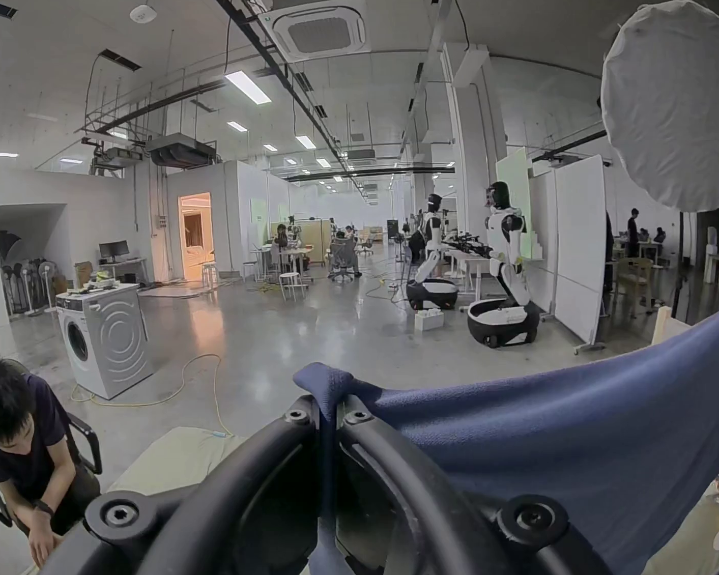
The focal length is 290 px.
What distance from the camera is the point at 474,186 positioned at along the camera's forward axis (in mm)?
5203

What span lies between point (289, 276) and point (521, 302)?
3940 mm

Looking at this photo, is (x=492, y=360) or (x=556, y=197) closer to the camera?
(x=492, y=360)

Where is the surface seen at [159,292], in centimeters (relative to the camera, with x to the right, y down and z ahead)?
(-445.0, 17.3, 544.2)

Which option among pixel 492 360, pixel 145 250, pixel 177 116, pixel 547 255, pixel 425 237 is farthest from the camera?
pixel 145 250

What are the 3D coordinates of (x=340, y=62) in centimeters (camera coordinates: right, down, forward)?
(-29.1, -486.4, 502.3)

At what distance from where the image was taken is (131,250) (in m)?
5.64

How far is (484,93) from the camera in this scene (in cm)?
482.8

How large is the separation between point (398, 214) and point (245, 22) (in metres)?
5.21

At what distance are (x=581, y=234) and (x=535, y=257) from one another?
35.27 inches

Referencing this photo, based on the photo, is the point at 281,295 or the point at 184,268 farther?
the point at 184,268

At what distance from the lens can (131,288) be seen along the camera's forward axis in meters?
1.87

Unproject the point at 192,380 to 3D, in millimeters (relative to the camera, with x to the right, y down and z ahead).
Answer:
(-1443, 841, 2181)

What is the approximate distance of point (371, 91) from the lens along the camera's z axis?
6065 millimetres

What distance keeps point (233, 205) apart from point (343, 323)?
4.37 m

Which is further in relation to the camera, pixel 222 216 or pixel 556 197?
pixel 222 216

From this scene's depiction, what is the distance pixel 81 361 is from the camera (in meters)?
1.54

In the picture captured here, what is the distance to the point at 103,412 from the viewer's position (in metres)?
1.44

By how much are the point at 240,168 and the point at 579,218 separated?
661.9 cm

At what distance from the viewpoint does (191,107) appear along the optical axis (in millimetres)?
5143

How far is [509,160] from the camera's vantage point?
3.54 m

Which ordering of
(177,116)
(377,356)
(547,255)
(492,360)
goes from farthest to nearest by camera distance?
(177,116) > (547,255) > (377,356) > (492,360)

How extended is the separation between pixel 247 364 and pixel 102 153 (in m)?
6.31
